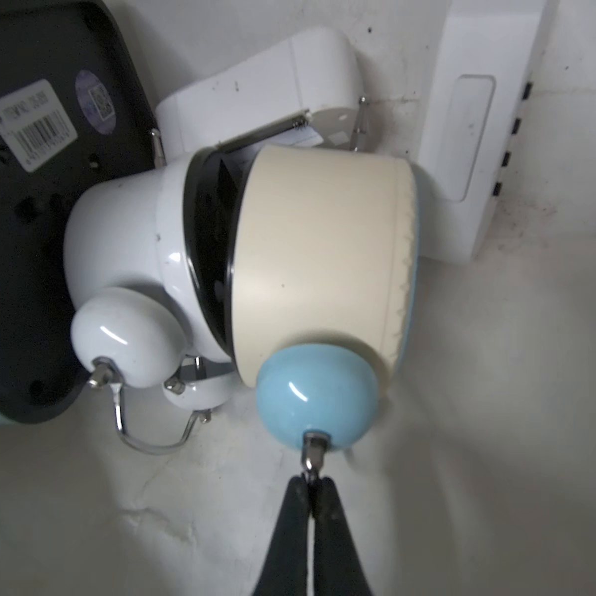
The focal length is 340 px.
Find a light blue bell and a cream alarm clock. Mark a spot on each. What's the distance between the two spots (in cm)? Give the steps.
Light blue bell: pixel (317, 398), depth ≈ 8.7 cm
Cream alarm clock: pixel (322, 247), depth ≈ 9.5 cm
Difference across the image ≈ 3.8 cm
Depth difference = 9.5 − 8.7 = 0.8 cm
Total distance = √(difference across the image² + depth difference²) = √(3.8² + 0.8²) = 3.9 cm
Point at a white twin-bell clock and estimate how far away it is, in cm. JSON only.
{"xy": [121, 247], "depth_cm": 10.9}
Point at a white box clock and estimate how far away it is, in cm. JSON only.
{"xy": [467, 155], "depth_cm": 12.4}
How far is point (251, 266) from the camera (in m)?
0.097
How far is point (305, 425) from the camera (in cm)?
8.8
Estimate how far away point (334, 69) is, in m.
0.123
